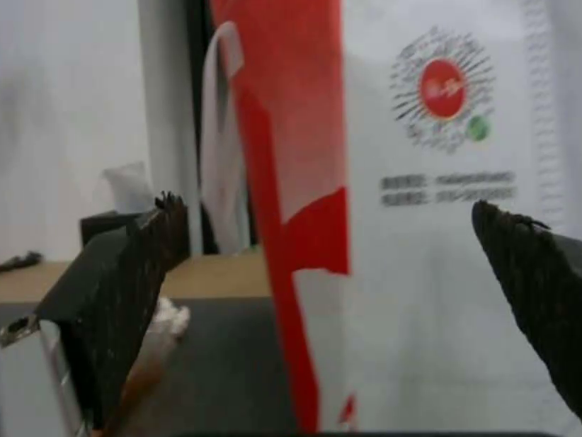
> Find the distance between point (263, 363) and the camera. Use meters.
Close to 0.397 meters.
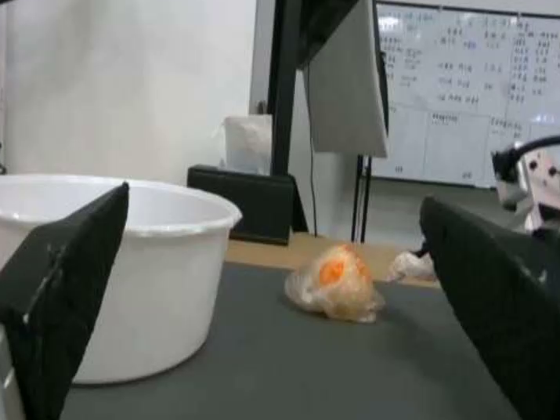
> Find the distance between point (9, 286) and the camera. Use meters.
Close to 0.077 meters.
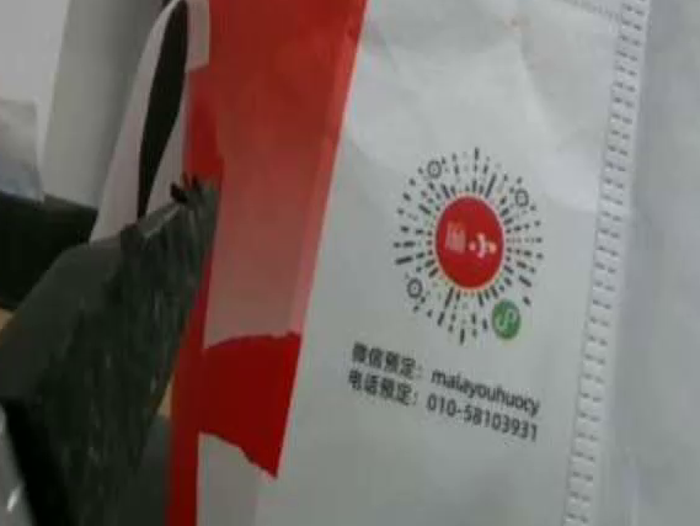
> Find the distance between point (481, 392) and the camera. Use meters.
Close to 0.186 meters.
